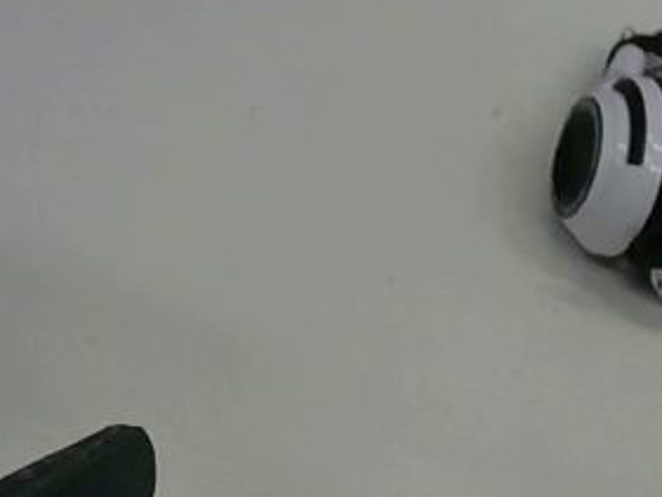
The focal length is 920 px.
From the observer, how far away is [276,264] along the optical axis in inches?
19.36

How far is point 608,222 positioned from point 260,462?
21.1 centimetres

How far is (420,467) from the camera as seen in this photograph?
1.486 ft

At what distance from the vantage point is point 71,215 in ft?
1.608

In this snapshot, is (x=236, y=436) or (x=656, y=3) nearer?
(x=236, y=436)

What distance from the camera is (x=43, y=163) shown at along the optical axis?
0.501m

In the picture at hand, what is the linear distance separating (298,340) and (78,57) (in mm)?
197

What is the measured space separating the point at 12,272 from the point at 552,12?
35.7cm

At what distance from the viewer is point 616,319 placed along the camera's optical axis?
1.649 ft

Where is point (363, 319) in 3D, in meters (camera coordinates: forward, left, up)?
(0.484, -0.018, -0.037)

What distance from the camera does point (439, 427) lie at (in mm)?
463

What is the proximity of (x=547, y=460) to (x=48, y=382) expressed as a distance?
248 millimetres

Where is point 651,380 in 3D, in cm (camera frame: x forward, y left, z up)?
(48.8, -17.7, -7.2)

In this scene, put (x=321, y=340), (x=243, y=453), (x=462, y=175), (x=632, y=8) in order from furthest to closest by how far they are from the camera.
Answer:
(x=632, y=8)
(x=462, y=175)
(x=321, y=340)
(x=243, y=453)

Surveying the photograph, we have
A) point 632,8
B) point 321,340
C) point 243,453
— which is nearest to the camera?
point 243,453

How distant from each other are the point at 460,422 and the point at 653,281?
132 millimetres

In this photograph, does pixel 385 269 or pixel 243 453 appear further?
pixel 385 269

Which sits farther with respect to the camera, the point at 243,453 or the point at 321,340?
the point at 321,340

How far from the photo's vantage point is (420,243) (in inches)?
19.99

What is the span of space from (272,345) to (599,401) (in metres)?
0.177

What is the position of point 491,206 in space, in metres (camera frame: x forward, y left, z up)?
(0.524, -0.092, 0.024)

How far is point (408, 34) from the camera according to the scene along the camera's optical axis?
568 mm

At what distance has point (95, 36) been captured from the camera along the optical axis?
538mm
